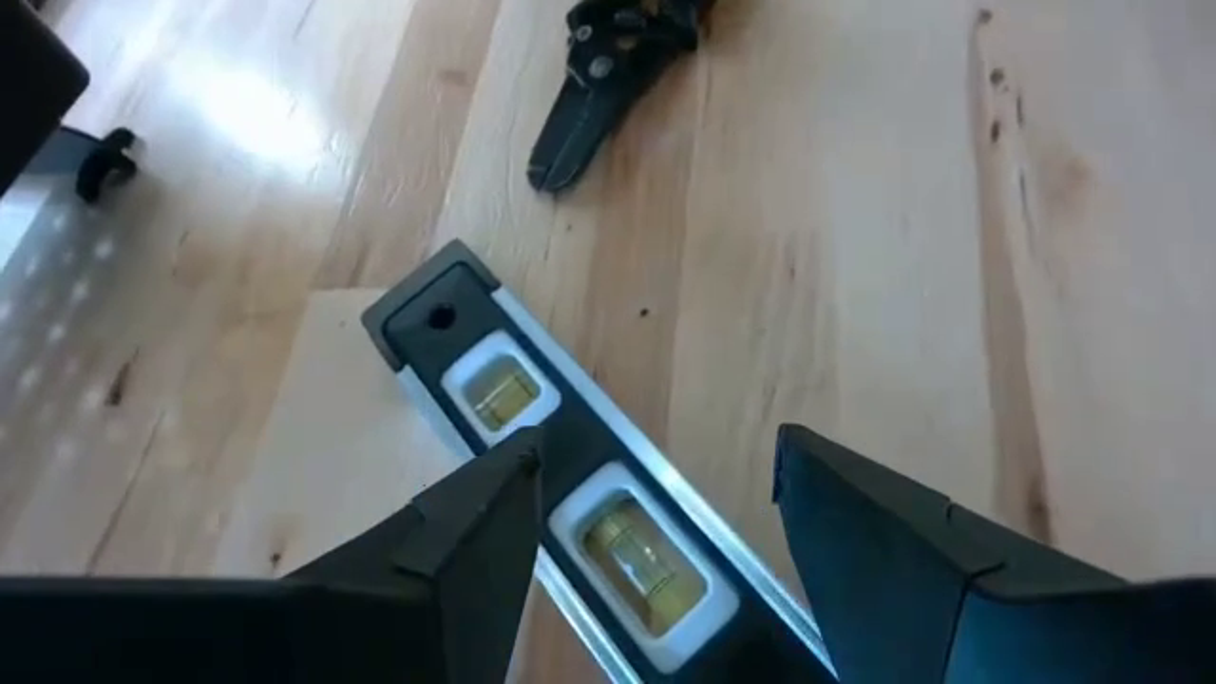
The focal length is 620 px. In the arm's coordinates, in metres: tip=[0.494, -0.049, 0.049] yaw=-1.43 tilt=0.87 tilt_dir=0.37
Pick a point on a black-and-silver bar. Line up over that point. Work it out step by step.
Black-and-silver bar: pixel (681, 614)
Going straight down, the gripper lands at: (703, 512)
Offset right in the image ≈ -0.006 m
Offset up in the image ≈ -0.022 m
Image right, in the arm's axes = (cos(yaw), sin(yaw)) = (cos(-1.43), sin(-1.43)) = (0.140, -0.990)
Image up, in the arm's axes = (-sin(yaw), cos(yaw)) = (0.990, 0.140)
Move = offset right × image right + offset up × image up = -0.006 × (0.140, -0.990) + (-0.022) × (0.990, 0.140) = (-0.023, 0.003) m
Target = tip + move = (0.494, -0.049) + (-0.023, 0.003) = (0.471, -0.046) m
Distance to move = √((-0.023)² + 0.003²) = 0.023 m
Lined up to begin with (within 0.02 m)? 0.023 ≥ 0.02, so no
